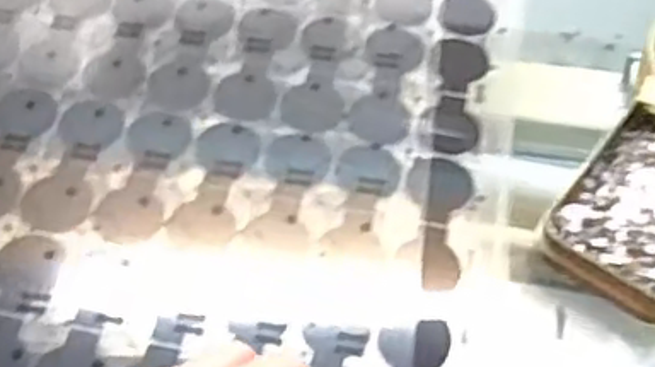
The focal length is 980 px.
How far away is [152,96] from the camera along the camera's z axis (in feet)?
1.404

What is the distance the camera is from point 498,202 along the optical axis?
0.398 meters

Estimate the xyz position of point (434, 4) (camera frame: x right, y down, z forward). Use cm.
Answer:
(5.1, -8.5, 46.9)

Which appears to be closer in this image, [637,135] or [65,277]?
[65,277]

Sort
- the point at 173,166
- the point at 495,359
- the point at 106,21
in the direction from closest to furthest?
the point at 495,359 < the point at 173,166 < the point at 106,21

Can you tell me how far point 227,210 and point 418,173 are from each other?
81mm

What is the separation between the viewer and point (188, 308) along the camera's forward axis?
0.364 metres

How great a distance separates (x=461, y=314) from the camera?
36.7cm

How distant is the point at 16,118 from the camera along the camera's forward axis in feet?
1.367

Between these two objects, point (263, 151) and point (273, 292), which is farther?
point (263, 151)

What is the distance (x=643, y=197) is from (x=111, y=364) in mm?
216

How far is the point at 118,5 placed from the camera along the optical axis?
46.0 centimetres

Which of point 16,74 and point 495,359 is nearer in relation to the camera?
point 495,359

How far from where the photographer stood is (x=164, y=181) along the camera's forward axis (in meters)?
0.399

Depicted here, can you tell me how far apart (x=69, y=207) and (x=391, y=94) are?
5.77 inches

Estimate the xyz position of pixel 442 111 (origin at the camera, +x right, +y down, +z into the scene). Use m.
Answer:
(0.050, -0.031, 0.428)

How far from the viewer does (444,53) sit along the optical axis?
0.449m

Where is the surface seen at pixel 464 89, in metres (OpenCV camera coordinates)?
(0.061, -0.042, 0.436)

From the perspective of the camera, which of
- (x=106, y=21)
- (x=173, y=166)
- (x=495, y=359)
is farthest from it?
(x=106, y=21)

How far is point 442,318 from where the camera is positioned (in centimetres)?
36.6

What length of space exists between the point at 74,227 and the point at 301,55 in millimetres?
130

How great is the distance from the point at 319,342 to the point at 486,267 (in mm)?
73

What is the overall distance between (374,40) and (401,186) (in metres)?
0.086
